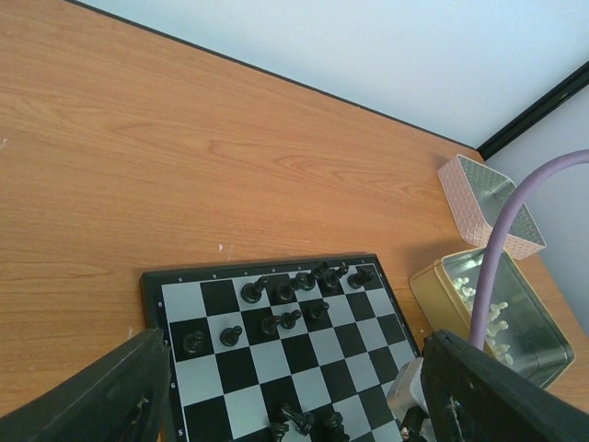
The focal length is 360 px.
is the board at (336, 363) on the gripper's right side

yes

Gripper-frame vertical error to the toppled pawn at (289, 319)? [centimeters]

15.1 down

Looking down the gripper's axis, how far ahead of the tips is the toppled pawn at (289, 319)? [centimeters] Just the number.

19.4

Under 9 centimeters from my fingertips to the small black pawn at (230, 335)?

no

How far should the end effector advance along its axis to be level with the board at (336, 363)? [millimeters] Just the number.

182

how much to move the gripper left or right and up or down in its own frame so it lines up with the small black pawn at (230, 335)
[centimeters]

5.3 left and 13.6 down

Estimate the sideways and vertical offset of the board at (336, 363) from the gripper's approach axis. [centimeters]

3.9 right and 19.3 down

